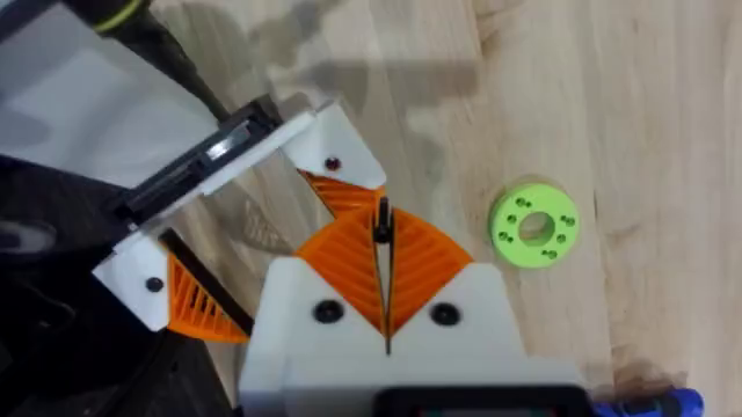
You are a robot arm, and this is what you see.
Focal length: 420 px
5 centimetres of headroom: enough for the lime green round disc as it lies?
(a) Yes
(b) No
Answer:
a
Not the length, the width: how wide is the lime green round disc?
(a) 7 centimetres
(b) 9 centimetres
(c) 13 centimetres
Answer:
b
